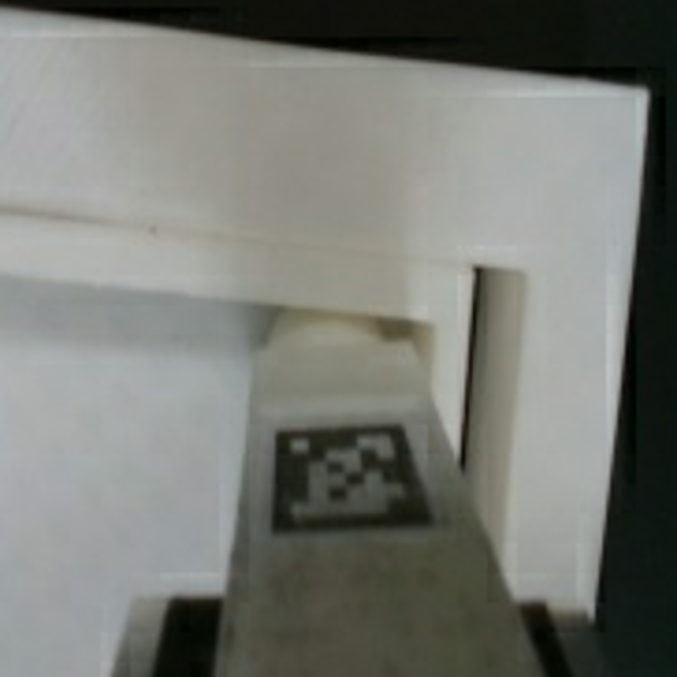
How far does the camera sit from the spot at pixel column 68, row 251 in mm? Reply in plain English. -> Looks like 109 mm.
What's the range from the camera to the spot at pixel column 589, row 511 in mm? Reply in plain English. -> 122 mm or so.
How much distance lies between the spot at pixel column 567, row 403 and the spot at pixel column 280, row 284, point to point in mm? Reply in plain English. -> About 58 mm, straight-line.
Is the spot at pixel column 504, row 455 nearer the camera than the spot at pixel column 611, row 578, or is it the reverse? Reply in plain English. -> Looks like the spot at pixel column 504, row 455.
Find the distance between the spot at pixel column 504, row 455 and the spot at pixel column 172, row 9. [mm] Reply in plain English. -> Best guess: 90 mm.
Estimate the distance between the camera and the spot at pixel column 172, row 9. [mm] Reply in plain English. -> 129 mm from the camera.
